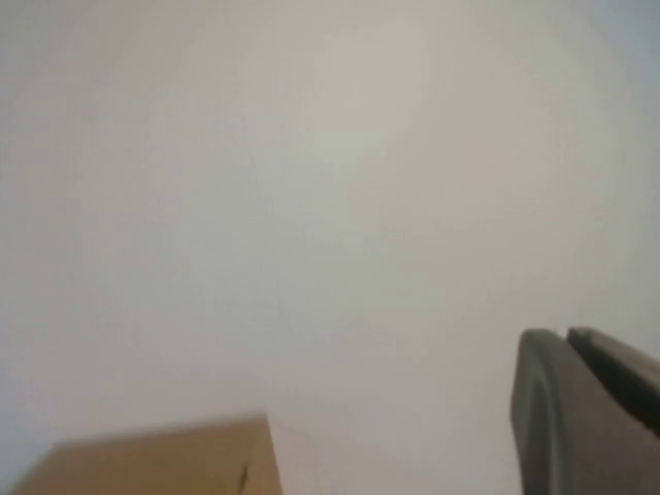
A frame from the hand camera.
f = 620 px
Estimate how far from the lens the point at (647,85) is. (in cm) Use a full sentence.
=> The point at (647,85) appears at a camera distance of 62.9 cm.
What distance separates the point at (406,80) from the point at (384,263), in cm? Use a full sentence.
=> The point at (406,80) and the point at (384,263) are 18.1 cm apart.
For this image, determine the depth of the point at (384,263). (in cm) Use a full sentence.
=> Measured from the camera, the point at (384,263) is 62.8 cm away.
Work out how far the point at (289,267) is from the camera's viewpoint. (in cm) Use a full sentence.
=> Looking through the camera, the point at (289,267) is about 62.3 cm away.
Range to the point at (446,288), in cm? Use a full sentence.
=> The distance between the camera and the point at (446,288) comes out to 63.4 cm.
